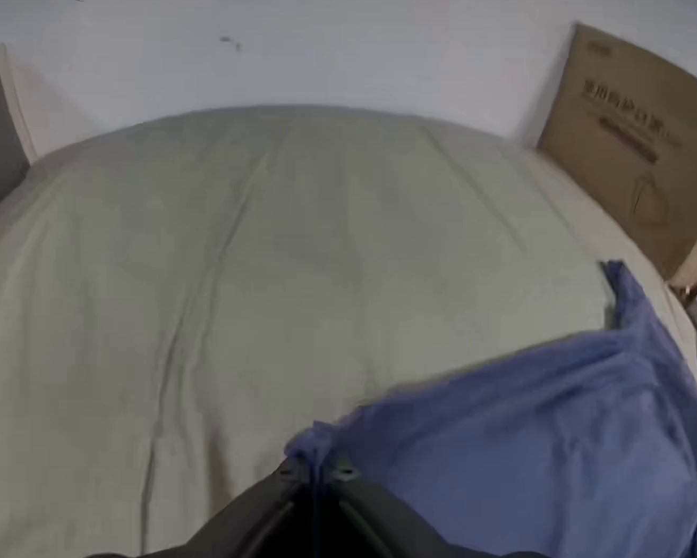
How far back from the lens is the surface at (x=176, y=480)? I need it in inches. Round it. 5in
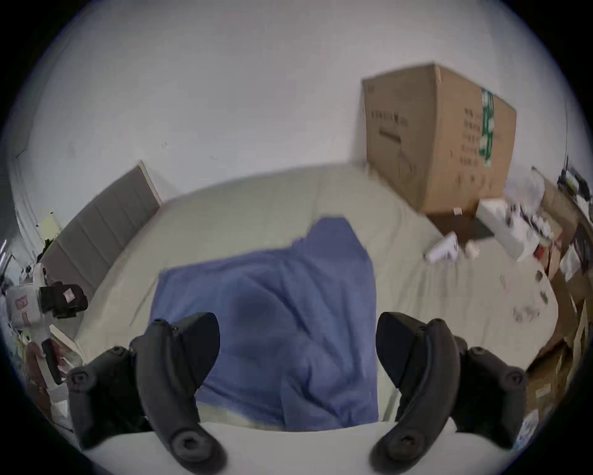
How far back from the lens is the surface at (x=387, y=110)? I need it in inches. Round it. 22in
